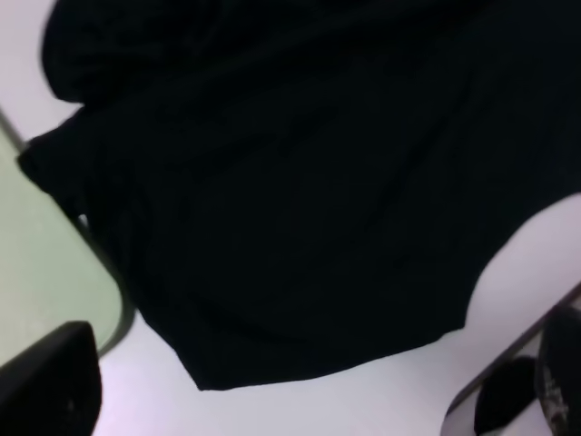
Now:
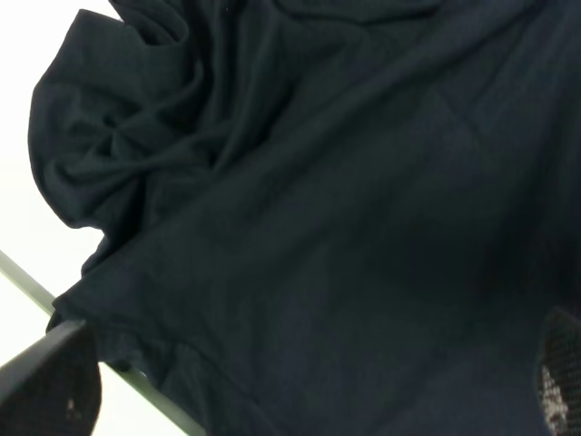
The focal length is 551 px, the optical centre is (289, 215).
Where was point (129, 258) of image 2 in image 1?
[95, 119]
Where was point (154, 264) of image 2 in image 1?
[114, 129]
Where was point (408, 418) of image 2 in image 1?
[289, 295]
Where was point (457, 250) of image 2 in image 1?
[358, 174]
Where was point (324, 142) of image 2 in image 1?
[270, 66]
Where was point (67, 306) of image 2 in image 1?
[38, 144]
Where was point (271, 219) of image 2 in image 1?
[216, 117]
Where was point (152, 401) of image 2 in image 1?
[87, 240]
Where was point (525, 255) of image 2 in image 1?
[409, 189]
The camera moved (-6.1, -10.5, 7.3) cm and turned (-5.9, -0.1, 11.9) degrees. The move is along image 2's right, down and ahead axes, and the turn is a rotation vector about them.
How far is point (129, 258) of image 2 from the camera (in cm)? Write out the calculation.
Match in image 1: (95, 119)
Lens distortion: small
Corrected for the turn = (95, 119) rotated by (5.9, 0.1, -11.9) degrees = (70, 103)
Parallax in y = 103 - 258 = -155 px
Pixels from centre = 103 - 215 = -112 px
Depth = (focal length * move down - pixels from centre * move ahead) / parallax = (551 * (-10.5) - (-112) * 7.3) / (-155) = (-5785.5 - (-817.6)) / (-155) = -4967.9 / (-155) = 32.1 cm
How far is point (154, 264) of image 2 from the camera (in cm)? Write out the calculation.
Match in image 1: (114, 129)
Lens distortion: small
Corrected for the turn = (114, 129) rotated by (5.9, 0.1, -11.9) degrees = (92, 109)
Parallax in y = 109 - 264 = -155 px
Pixels from centre = 109 - 215 = -106 px
Depth = (focal length * move down - pixels from centre * move ahead) / parallax = (551 * (-10.5) - (-106) * 7.3) / (-155) = (-5785.5 - (-773.8)) / (-155) = -5011.7 / (-155) = 32.3 cm
